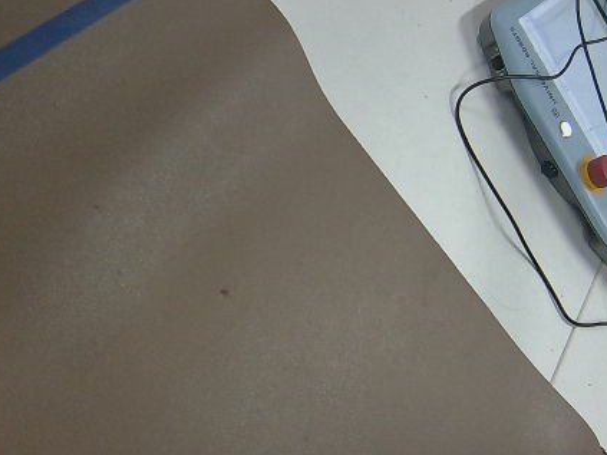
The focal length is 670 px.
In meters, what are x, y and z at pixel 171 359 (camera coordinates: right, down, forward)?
(-0.050, 0.050, 0.253)

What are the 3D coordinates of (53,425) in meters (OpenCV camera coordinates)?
(-0.084, 0.067, 0.222)

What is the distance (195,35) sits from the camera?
30.0 cm

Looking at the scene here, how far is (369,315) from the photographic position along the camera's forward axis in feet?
1.041

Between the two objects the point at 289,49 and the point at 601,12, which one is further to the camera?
the point at 601,12

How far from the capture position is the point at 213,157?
28.9 cm

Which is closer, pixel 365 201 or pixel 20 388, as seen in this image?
pixel 20 388

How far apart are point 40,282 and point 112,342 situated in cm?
3.3

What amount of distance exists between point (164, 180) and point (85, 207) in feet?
0.116

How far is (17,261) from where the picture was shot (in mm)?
230

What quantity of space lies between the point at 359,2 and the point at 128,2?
0.289 meters

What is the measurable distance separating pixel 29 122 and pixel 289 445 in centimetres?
16.2

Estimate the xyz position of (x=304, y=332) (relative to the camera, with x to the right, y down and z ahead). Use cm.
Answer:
(0.1, 4.6, 29.2)

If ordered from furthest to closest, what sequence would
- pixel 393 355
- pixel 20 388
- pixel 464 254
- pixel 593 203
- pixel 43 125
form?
pixel 593 203 → pixel 464 254 → pixel 393 355 → pixel 43 125 → pixel 20 388

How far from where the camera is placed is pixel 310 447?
279 millimetres

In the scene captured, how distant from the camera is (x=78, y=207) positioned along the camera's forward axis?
0.248 meters

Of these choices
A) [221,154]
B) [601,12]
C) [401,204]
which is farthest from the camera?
[601,12]

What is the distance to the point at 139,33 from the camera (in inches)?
11.15

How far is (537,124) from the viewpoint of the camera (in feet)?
1.962

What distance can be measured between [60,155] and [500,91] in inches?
18.42

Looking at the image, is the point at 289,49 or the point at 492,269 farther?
the point at 492,269

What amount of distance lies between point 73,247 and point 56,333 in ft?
0.105

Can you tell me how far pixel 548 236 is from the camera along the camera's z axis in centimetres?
60.5
